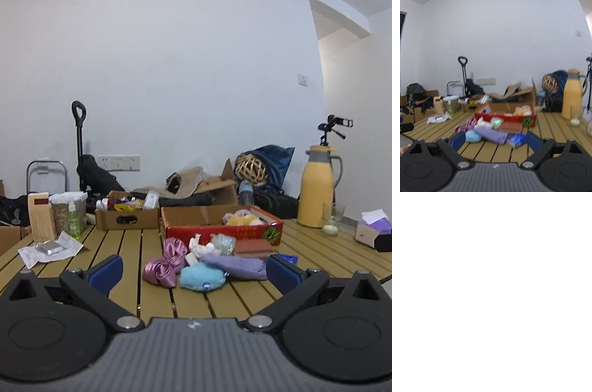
Question: Let me know the depth of the shiny green packet at column 223, row 241.
Answer: 0.518 m

Question: Estimate depth: the slatted wooden table at column 124, row 241.
Answer: 0.620 m

Question: What is the depth value of the surface at column 315, row 264?
Answer: 0.478 m

